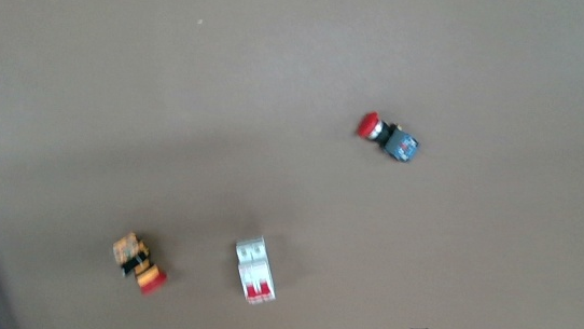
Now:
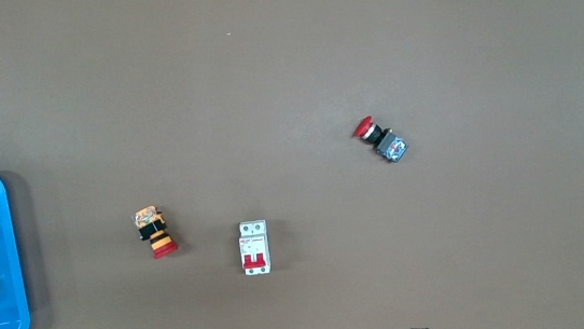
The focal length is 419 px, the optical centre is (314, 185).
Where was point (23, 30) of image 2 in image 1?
out of view
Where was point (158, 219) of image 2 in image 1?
[141, 250]
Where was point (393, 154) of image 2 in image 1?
[402, 153]
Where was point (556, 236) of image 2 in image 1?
[573, 223]
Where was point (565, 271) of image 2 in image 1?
[580, 257]
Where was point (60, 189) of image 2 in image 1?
[17, 224]
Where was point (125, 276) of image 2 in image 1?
[110, 312]
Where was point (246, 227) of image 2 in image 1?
[244, 250]
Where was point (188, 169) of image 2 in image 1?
[168, 188]
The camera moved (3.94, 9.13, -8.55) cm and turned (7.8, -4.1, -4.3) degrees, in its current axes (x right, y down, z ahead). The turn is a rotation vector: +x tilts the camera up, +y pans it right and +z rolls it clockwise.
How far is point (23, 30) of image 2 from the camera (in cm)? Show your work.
Same point in image 1: out of view, so can't triangulate
Estimated depth ~ 62.0 cm
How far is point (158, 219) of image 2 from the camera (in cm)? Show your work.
Same point in image 1: (141, 250)
Lens distortion: small
Without the rotation = (141, 250) rotated by (-7.8, 4.1, 4.3) degrees = (164, 295)
Shift in y = 295 - 219 = 76 px
Pixels from centre = 295 - 185 = 110 px
Depth = (focal length * move down - pixels from centre * move ahead) / shift = (419 * 9.13 - 110 * (-8.55)) / 76 = (3825.47 - (-940.5)) / 76 = 4765.97 / 76 = 62.7 cm
